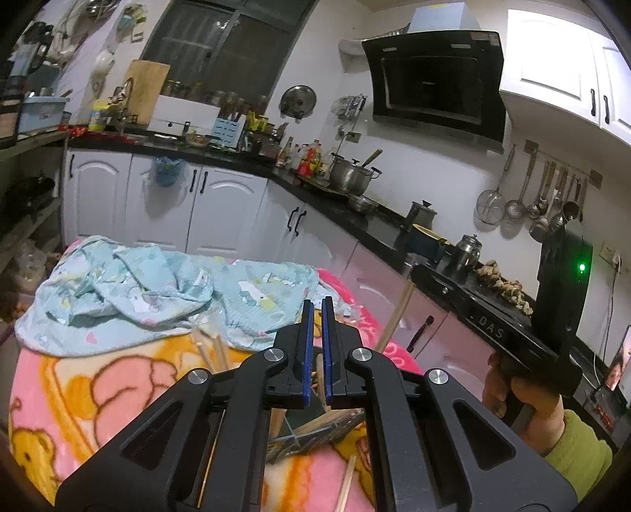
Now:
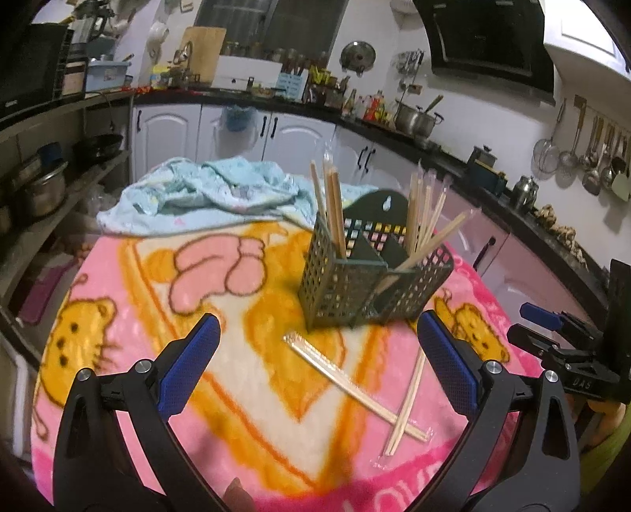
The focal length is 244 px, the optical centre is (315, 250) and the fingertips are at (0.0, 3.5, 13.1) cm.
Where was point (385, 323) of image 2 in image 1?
[308, 451]
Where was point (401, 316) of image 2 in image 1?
[324, 443]
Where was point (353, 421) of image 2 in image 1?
out of view
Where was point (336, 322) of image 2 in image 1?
[255, 458]
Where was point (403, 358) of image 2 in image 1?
[328, 484]
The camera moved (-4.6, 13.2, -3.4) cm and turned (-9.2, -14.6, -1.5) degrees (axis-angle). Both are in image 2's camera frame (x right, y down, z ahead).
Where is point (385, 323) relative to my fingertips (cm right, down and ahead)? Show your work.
Same point in image 1: (308, 451)
Lens distortion: too large to triangulate
Depth by eye ~ 31.2 cm
Right of the camera ~ 9.6 cm
Down from the camera ~ 9.9 cm
Offset = (right, down, depth) - fingertips = (9.6, 9.9, 31.2) - (0.0, 3.5, 13.1) = (9.6, 6.4, 18.1) cm
Would closing now pinch that exact spot? no
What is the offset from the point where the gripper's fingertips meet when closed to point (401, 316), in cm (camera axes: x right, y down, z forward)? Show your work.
Same point in image 1: (324, 443)
Lens distortion: too large to triangulate
Depth by eye ~ 32.1 cm
Right of the camera ~ 12.2 cm
Down from the camera ~ 9.3 cm
Offset = (right, down, depth) - fingertips = (12.2, 9.3, 32.1) - (0.0, 3.5, 13.1) = (12.2, 5.8, 19.0) cm
Would closing now pinch that exact spot? no
